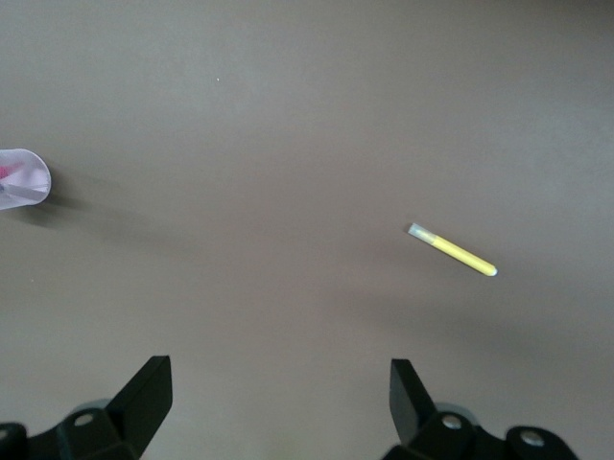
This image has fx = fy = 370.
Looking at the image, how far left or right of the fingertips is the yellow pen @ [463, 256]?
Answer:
Right by 22.6 cm
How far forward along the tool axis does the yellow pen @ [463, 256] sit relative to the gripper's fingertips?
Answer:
34.2 cm
